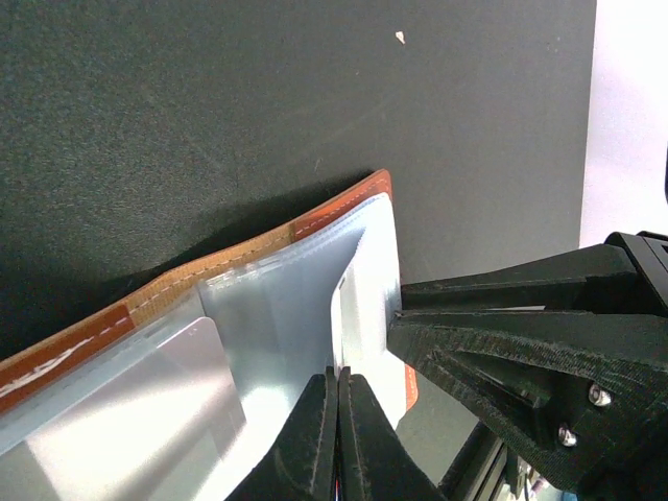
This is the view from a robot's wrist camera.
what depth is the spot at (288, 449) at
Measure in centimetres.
roughly 5.9 centimetres
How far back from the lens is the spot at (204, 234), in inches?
roughly 3.6 inches
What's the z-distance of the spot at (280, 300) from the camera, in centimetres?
roughly 10.8 centimetres
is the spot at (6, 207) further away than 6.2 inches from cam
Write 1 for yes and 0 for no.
0
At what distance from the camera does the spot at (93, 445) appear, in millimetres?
roughly 72 millimetres
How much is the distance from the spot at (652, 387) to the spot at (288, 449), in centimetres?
roughly 9.8 centimetres
